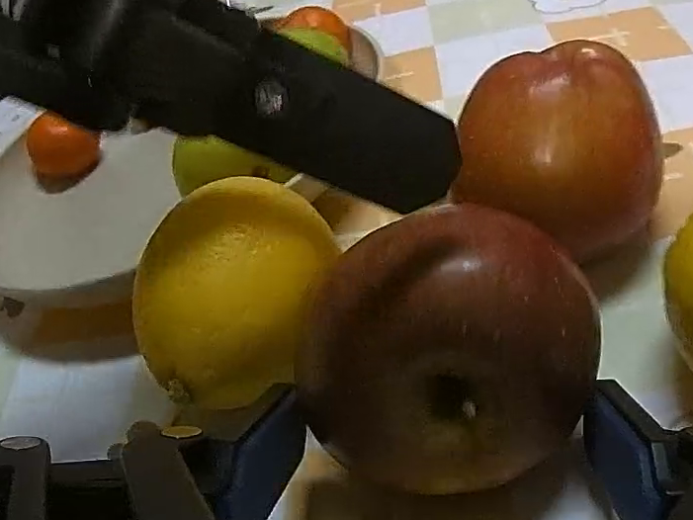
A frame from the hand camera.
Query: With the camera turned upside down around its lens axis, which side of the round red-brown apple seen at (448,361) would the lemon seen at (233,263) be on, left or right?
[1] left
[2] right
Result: [2]
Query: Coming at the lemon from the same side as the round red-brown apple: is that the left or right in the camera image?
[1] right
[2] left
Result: [1]
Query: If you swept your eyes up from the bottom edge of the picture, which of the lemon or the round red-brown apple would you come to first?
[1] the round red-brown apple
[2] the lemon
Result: [1]
